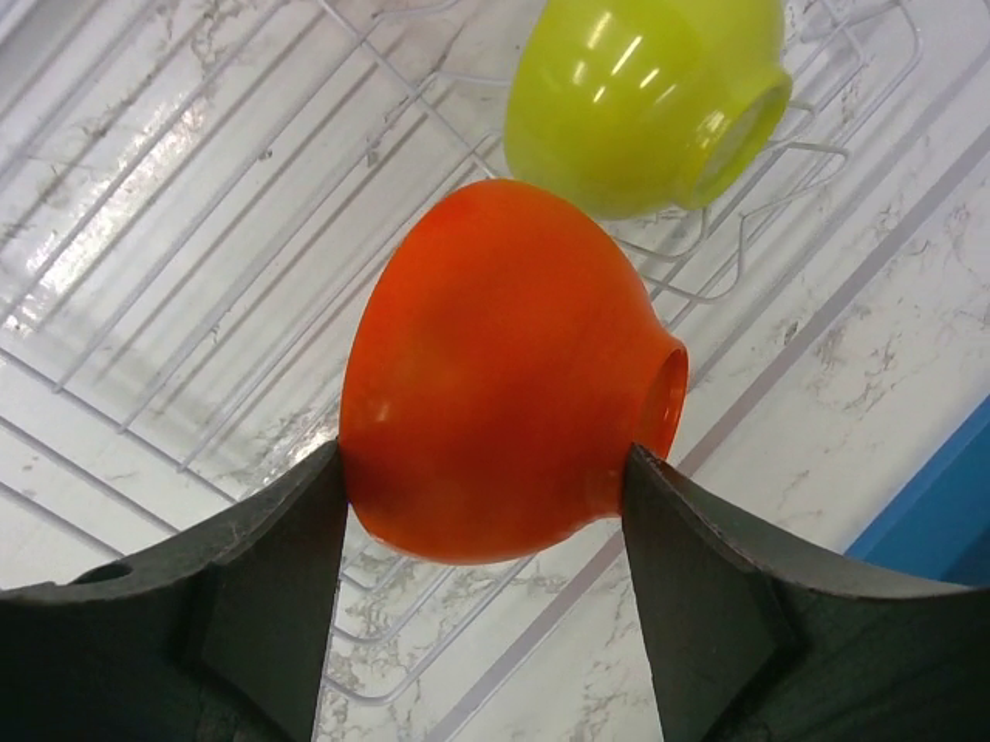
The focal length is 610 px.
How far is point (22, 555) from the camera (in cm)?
28.1
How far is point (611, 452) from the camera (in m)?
0.14
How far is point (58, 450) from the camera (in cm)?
27.4
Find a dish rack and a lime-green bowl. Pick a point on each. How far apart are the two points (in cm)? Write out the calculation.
Dish rack: pixel (221, 166), depth ≈ 26.1 cm
Lime-green bowl: pixel (644, 104), depth ≈ 18.4 cm
Offset across the image ≈ 16.4 cm
Depth offset = 26.1 − 18.4 = 7.7 cm
Distance = √(offset across the image² + depth offset²) = √(16.4² + 7.7²) = 18.1 cm
